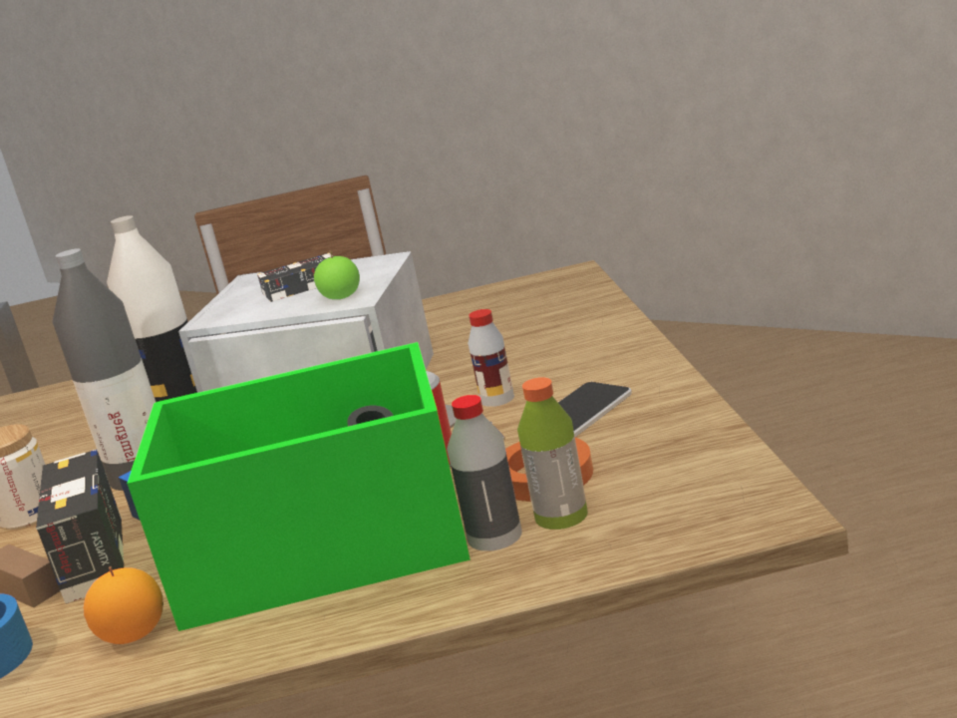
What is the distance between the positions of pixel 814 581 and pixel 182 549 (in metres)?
1.566

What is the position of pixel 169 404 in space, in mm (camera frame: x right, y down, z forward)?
(-340, 50, 1237)

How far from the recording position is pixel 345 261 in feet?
4.826

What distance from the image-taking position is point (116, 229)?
150.6cm

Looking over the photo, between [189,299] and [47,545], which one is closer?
[47,545]

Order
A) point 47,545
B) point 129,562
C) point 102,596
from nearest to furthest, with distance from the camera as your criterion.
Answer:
point 102,596, point 47,545, point 129,562

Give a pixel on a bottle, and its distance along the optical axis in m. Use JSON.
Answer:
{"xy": [489, 360], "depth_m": 1.456}

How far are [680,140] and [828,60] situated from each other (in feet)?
1.719

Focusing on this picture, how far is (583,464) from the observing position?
4.050ft

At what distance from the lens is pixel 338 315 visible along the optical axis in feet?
4.760

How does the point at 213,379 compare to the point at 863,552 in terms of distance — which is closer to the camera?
the point at 213,379

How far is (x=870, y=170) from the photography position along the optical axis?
316.5 centimetres

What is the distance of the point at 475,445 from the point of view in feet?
3.643

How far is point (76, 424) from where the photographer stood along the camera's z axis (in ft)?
5.625

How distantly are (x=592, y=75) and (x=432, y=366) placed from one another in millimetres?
2153

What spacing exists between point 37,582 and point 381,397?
42.3 centimetres

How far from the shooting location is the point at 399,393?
1271 mm

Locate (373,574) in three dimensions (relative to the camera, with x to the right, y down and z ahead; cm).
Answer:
(-10.6, 21.7, 113.1)
